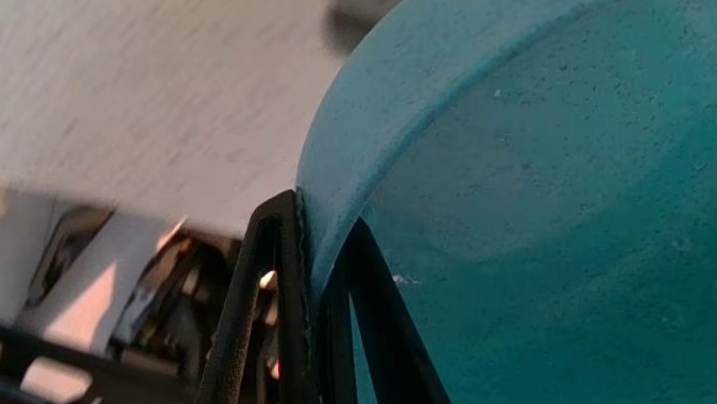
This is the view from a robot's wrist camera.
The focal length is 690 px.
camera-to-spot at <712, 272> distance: 16.5 centimeters
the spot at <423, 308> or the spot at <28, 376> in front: the spot at <423, 308>
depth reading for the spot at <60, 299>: 95.2 centimeters
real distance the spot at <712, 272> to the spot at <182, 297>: 89.1 centimeters
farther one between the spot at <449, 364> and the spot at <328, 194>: the spot at <449, 364>
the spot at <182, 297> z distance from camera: 98.0 centimeters
